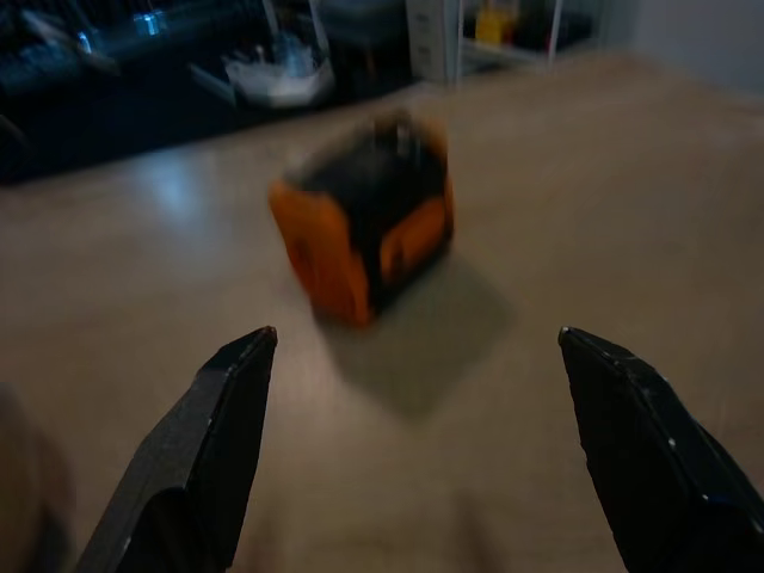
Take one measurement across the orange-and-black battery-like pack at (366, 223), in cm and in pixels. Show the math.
True span ≈ 9.6 cm
Opposite edges: (293, 267), (449, 174)
Span in the image = √((449 - 293)² + (267 - 174)²) = 182 px
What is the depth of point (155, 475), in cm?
6.5
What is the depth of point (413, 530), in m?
0.171
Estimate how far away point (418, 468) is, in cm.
18.8
